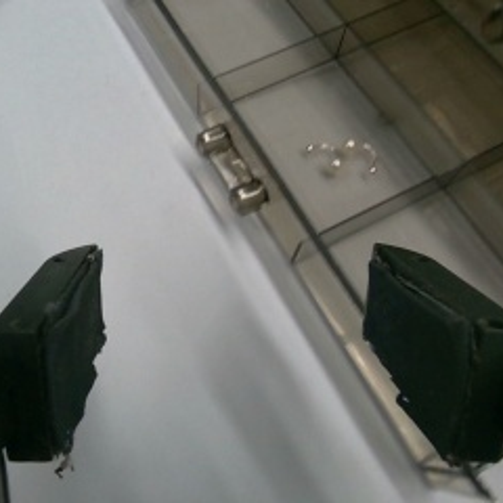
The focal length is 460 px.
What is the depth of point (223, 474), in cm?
13.5
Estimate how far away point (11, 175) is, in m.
0.174
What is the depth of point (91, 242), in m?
0.164
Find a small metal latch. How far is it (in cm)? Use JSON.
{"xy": [248, 193], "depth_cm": 14.9}
